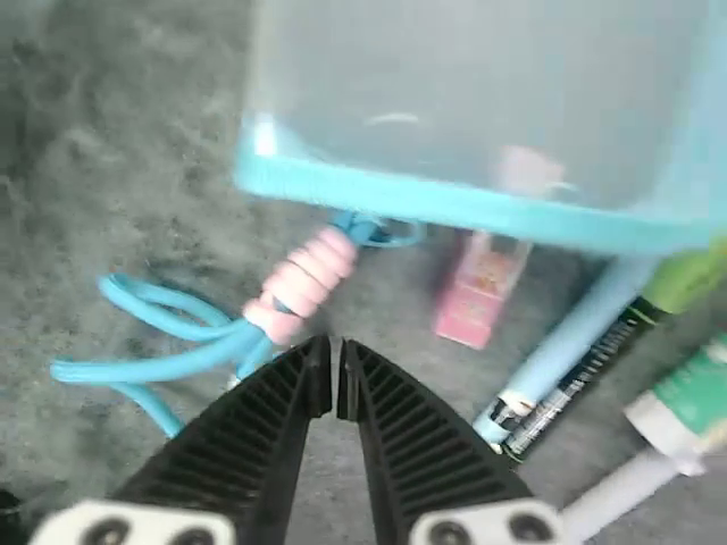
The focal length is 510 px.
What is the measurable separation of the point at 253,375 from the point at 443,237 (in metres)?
0.08

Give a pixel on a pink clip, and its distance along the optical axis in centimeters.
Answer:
(483, 290), 15.1 centimeters

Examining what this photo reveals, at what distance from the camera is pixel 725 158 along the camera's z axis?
0.15 m

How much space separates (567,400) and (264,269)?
111mm

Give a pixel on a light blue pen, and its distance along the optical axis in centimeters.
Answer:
[568,353], 16.7 centimeters

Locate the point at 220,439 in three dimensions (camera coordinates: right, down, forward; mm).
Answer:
(-25, 31, 93)

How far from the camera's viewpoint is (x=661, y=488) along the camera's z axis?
0.20 m

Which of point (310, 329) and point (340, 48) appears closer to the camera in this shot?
point (340, 48)

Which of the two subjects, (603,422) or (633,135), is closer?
(633,135)

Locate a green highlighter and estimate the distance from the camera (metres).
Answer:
[682,278], 0.158 metres

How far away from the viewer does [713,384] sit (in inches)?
6.46

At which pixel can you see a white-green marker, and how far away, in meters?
[682, 414], 0.168 meters

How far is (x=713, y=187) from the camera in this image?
15.6 centimetres

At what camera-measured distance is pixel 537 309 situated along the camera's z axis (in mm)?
171

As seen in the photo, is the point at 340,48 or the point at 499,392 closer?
the point at 340,48

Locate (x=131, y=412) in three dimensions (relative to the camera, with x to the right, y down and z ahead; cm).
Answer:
(-8.1, 5.2, 18.6)

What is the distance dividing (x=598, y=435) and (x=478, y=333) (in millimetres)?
73

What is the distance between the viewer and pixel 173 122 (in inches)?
5.82

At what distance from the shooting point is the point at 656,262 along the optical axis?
159 millimetres

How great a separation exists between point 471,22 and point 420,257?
0.07m

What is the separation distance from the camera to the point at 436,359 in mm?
178
